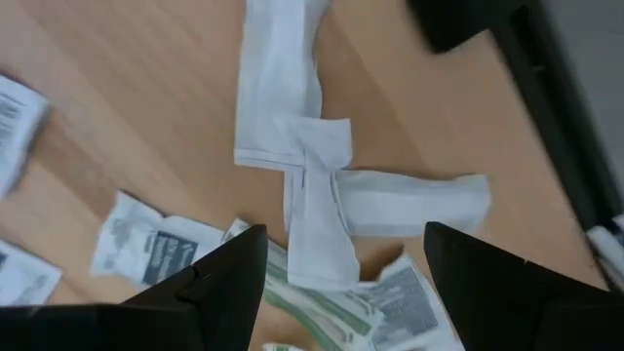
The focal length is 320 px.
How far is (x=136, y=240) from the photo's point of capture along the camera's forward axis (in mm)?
149

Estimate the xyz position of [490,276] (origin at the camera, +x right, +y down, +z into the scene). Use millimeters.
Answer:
(40, 22, 71)

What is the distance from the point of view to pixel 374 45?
0.380ft

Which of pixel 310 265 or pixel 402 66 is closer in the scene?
pixel 402 66

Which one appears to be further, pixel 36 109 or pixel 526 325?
pixel 36 109

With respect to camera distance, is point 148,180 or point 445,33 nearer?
point 445,33

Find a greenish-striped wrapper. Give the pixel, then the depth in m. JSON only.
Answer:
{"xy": [322, 312], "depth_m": 0.162}

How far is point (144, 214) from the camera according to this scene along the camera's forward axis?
14.4cm

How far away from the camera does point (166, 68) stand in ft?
0.398

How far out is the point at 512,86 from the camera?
119 millimetres

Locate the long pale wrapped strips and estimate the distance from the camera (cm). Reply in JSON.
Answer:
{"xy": [307, 190], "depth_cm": 13.7}

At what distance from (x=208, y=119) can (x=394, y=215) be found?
0.294 feet

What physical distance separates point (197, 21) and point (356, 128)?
72mm

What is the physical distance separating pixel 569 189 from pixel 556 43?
0.061 m

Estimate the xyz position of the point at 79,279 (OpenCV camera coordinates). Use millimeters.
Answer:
(-121, 52, 161)

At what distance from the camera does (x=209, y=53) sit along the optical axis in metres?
0.119

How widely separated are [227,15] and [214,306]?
0.099 meters

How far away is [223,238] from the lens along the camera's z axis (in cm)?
14.8

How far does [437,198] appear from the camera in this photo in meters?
0.137
